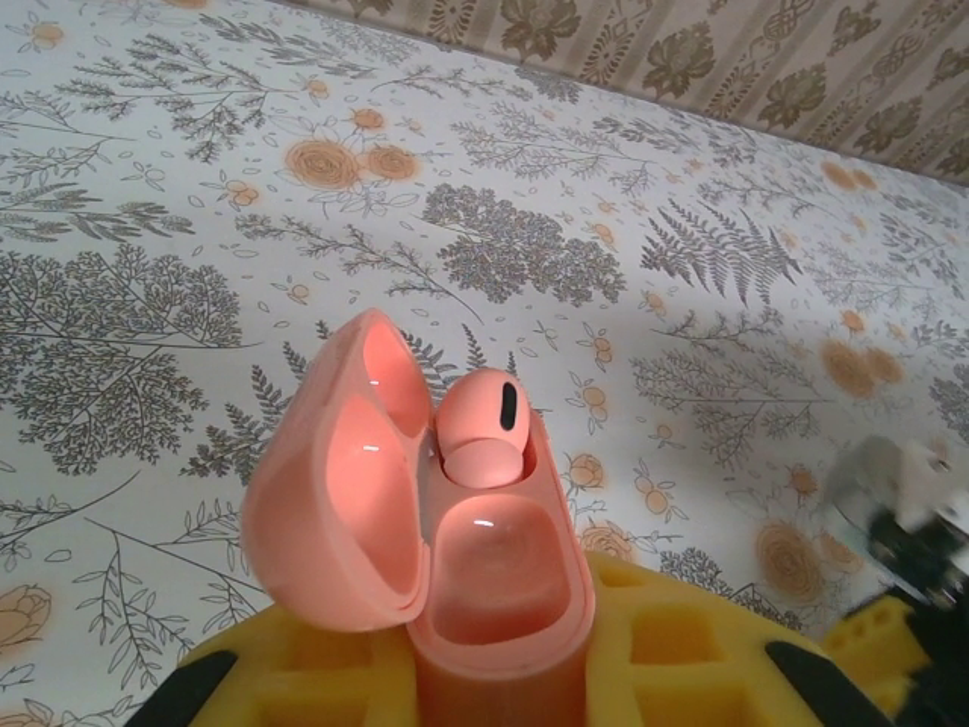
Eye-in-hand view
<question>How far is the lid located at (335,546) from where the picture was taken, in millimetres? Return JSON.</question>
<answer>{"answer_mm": 52}</answer>
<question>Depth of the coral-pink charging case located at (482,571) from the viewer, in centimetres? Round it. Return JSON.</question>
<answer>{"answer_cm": 7}</answer>
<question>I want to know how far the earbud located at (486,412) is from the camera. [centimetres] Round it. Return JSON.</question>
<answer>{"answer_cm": 9}</answer>
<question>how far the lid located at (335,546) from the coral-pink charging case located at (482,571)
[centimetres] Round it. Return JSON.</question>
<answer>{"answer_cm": 3}</answer>
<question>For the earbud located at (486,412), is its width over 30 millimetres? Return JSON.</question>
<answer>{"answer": false}</answer>
